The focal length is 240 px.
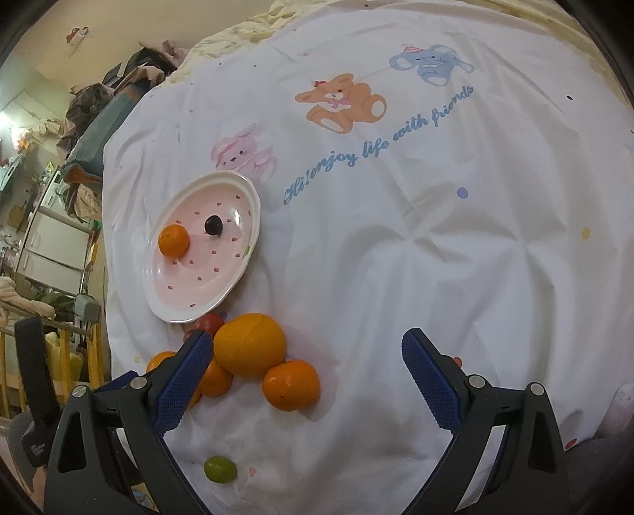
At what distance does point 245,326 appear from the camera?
186 mm

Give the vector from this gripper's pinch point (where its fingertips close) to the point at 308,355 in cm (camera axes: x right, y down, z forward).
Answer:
(0.0, 3.8, 5.9)

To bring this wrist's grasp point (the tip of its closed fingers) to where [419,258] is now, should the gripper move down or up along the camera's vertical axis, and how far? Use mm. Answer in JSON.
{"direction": "up", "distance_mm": 41}

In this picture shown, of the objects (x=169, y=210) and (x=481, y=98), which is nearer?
(x=481, y=98)

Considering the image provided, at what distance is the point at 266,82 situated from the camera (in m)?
0.352

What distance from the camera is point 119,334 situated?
0.902 feet

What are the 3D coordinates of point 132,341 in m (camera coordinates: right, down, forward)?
(-0.246, 0.109, 0.266)

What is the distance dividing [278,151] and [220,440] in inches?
13.07

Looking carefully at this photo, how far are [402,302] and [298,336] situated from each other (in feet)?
0.291

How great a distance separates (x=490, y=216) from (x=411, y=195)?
0.074 m

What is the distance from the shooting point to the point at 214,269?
0.272 meters

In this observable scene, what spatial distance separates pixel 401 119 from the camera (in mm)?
223

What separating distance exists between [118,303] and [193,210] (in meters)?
0.190

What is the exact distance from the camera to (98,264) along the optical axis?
5.213 ft

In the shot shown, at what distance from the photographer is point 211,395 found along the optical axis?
202 mm

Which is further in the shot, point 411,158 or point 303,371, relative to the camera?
point 411,158

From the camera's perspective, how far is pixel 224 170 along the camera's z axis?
0.288 m

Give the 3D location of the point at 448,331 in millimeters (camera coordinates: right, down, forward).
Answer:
(101, 49, 150)

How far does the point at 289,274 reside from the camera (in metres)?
0.222

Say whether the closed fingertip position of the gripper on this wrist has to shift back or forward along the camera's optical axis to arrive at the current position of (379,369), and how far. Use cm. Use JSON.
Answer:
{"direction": "forward", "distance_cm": 2.7}

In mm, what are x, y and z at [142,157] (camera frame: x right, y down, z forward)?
(-389, -250, 438)

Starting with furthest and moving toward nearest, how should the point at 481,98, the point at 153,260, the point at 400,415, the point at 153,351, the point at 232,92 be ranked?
the point at 232,92 → the point at 153,260 → the point at 153,351 → the point at 481,98 → the point at 400,415

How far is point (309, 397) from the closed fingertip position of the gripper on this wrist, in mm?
67

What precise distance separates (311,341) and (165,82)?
2.989 feet

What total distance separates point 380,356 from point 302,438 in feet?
0.301

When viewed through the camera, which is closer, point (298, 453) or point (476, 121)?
point (298, 453)

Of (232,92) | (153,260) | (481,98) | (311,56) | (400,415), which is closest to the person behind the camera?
(400,415)
